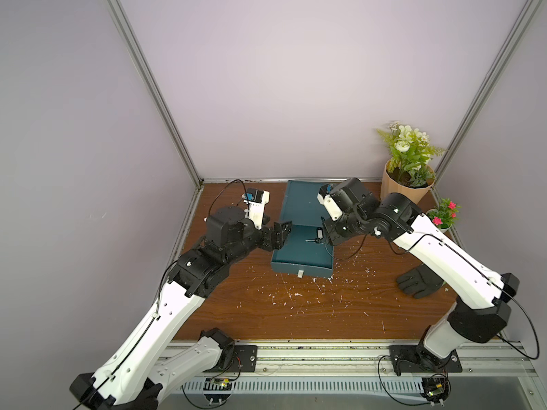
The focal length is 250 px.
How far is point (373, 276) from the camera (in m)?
0.919
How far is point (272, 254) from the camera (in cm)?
75.0
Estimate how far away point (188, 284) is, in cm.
43.6
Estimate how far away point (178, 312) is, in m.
0.419
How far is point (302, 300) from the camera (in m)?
0.868
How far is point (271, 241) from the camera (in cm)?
57.2
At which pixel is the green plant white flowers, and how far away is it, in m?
(411, 150), 0.915 m
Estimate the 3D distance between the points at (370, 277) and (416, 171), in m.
0.475
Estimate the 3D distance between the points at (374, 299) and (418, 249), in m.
0.500
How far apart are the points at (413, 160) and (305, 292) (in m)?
0.634
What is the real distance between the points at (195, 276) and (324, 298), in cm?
54.5
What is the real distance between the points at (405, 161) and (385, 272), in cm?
44.0
